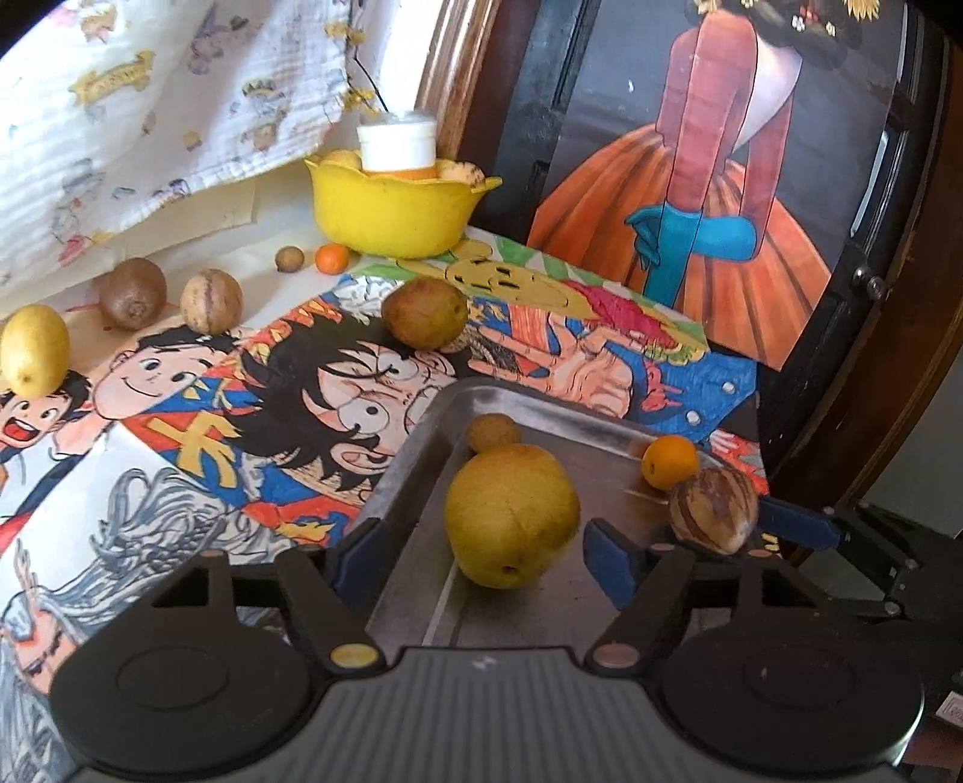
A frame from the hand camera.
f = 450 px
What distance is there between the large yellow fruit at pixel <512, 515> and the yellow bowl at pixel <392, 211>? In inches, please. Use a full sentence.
In the real scene, the large yellow fruit at pixel <512, 515> and the yellow bowl at pixel <392, 211> are separated by 13.6 in, point to point.
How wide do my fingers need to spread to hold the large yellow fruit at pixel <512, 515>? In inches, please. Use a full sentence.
The real width of the large yellow fruit at pixel <512, 515> is roughly 2.2 in.
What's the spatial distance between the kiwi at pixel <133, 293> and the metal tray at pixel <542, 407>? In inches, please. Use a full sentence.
The metal tray at pixel <542, 407> lies at a distance from the kiwi at pixel <133, 293> of about 11.7 in.
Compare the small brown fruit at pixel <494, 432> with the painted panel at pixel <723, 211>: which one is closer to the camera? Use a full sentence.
Checking the small brown fruit at pixel <494, 432> against the painted panel at pixel <723, 211>, the one with less depth is the small brown fruit.
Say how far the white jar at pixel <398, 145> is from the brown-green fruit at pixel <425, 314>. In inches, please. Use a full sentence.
The direct distance between the white jar at pixel <398, 145> and the brown-green fruit at pixel <425, 314> works out to 8.8 in.
